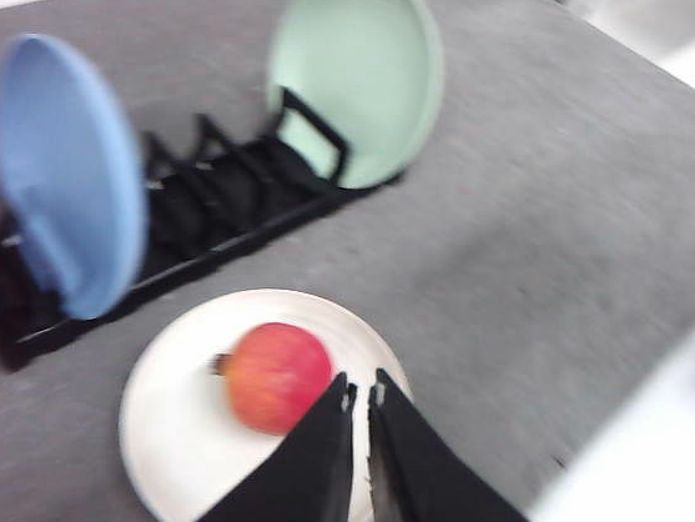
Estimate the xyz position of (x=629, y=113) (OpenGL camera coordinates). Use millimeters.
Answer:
(385, 202, -766)

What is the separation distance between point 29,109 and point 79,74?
11.9 centimetres

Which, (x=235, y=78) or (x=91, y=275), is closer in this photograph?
(x=91, y=275)

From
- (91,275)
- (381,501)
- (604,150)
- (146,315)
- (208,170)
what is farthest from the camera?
(604,150)

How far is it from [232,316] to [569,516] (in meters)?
0.30

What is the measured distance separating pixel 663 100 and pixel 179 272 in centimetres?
71.2

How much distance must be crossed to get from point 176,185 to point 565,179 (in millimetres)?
436

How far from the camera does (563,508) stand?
425 millimetres

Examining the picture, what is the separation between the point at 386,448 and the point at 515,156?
0.63m

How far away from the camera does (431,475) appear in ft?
0.27

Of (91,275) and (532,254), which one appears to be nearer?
(91,275)

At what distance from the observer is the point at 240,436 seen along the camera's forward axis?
1.372ft

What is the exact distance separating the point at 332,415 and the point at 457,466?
2.6cm

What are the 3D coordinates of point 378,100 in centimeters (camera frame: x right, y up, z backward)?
(3.1, 15.7, -55.2)

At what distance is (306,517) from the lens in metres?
0.07

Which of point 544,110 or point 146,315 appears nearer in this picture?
point 146,315

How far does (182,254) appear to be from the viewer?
491 millimetres

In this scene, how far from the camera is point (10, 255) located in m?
0.46

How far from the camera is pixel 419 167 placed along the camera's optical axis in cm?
63.8

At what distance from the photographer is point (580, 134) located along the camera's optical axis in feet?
2.36

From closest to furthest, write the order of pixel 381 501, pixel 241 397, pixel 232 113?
pixel 381 501 → pixel 241 397 → pixel 232 113

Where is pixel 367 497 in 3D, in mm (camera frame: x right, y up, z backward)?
(14, -165, -398)

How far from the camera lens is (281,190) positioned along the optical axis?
0.56 m
